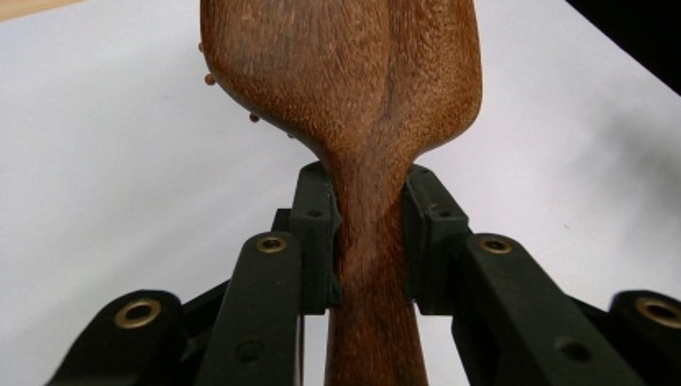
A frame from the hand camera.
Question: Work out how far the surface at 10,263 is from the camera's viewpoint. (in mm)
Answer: 195 mm

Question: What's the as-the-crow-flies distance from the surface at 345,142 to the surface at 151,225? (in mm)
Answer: 185 mm

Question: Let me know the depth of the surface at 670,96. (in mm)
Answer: 416 mm

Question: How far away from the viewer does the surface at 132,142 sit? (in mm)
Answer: 239 mm

